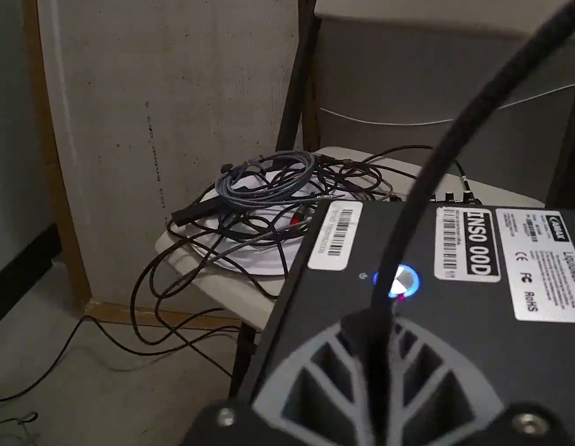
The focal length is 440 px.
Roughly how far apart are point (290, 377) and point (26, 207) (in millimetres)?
1418

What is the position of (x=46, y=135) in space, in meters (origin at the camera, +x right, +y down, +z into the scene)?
(-0.562, -0.200, 1.030)

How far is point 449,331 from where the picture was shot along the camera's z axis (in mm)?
136

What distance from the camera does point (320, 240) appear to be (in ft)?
0.615

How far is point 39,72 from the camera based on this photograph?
97.3 cm

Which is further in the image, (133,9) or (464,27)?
(133,9)

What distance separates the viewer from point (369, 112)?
1021 mm

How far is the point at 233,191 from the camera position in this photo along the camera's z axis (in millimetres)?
610

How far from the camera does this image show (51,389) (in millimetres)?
986

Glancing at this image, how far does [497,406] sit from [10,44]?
4.632 ft

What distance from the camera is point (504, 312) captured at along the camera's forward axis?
0.453ft

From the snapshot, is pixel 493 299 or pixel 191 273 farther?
pixel 191 273

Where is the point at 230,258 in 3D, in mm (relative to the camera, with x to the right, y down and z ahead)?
(-71, 42, 539)

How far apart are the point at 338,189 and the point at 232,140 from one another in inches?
14.89

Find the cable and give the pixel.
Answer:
(491, 91)

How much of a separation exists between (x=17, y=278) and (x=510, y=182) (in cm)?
137.0

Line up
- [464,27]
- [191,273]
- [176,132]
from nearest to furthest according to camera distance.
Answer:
[191,273] → [464,27] → [176,132]

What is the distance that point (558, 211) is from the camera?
0.589ft
